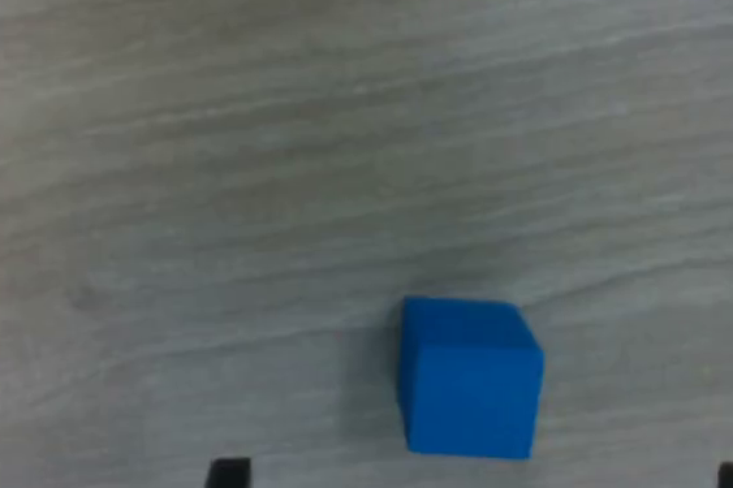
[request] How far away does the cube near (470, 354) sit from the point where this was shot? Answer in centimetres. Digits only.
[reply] 16.0
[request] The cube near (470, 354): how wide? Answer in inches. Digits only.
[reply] 1.2
